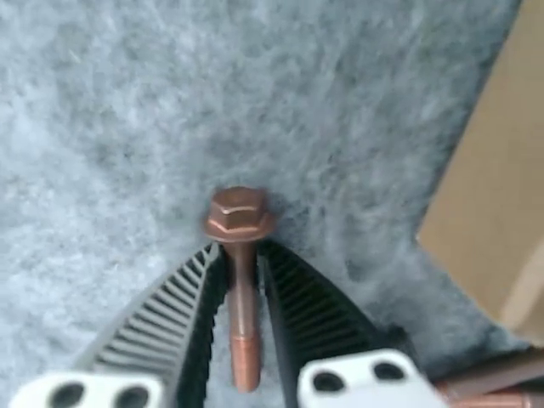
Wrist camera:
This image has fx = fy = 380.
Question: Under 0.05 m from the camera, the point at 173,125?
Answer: no

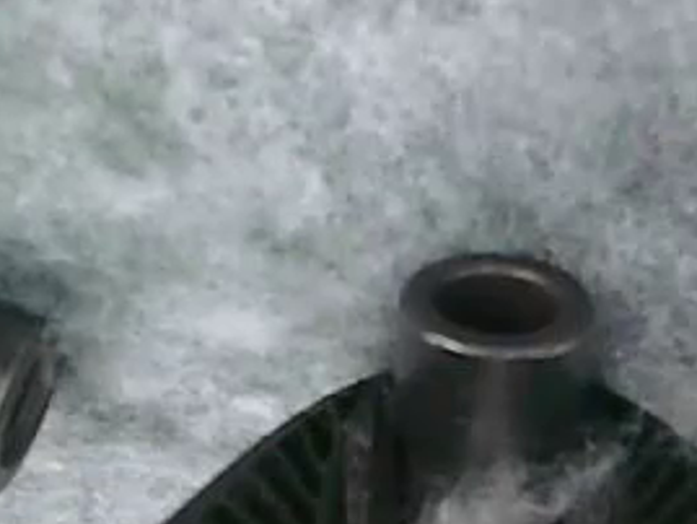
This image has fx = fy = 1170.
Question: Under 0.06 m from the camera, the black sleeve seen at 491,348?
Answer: no

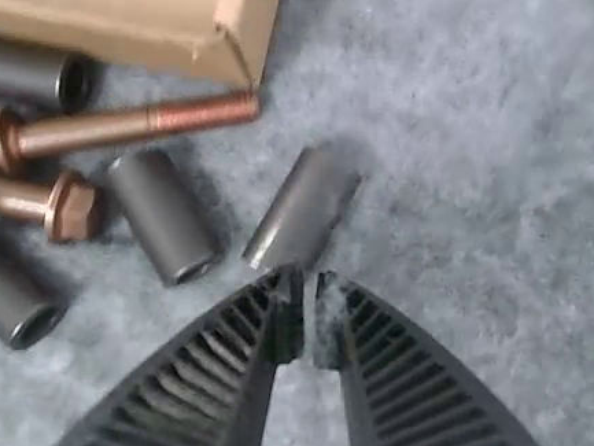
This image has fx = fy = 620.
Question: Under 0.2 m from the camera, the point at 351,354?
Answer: yes

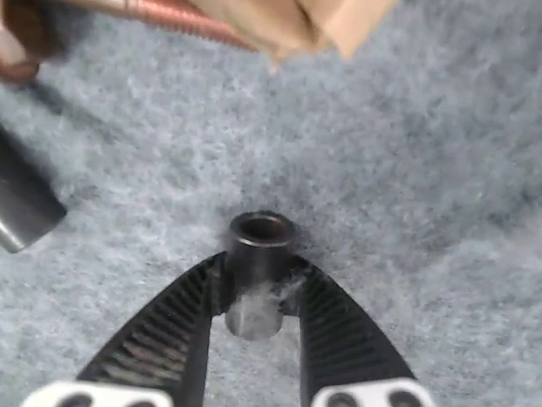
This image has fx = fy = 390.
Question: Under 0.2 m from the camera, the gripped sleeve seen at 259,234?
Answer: yes

